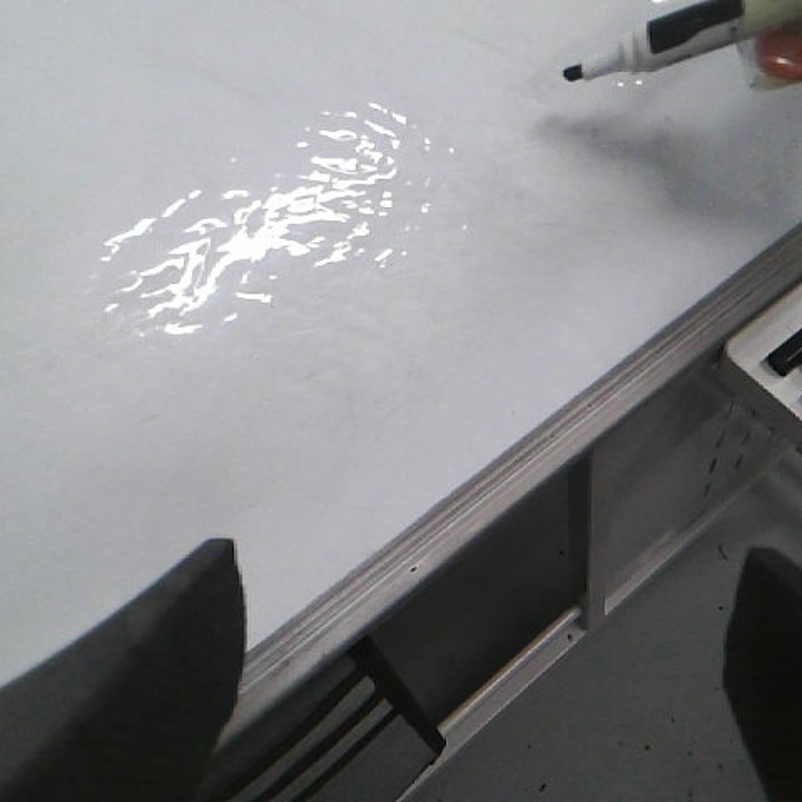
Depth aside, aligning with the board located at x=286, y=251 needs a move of 60 mm to the left and 16 mm up.
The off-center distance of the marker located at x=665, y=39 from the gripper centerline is 55 mm to the right.
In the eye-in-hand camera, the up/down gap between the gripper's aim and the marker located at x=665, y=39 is 77 mm up.
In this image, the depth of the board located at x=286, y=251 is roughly 254 mm.
